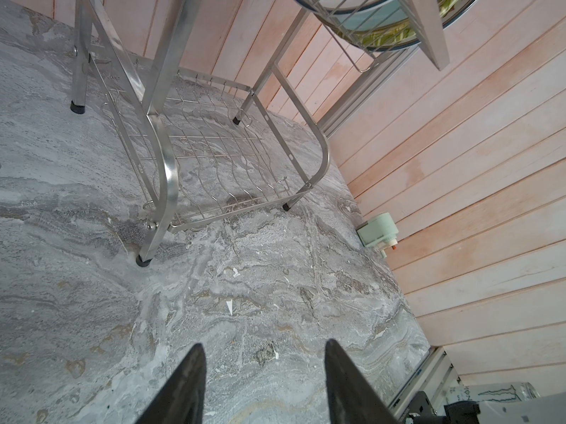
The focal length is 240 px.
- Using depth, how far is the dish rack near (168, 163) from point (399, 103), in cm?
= 78.8
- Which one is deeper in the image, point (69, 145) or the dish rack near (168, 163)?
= point (69, 145)
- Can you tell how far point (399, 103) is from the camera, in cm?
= 77.7
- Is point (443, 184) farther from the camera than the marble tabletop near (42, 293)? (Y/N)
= Y
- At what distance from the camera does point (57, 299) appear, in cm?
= 21.0
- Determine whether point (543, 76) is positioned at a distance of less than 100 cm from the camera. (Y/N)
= Y
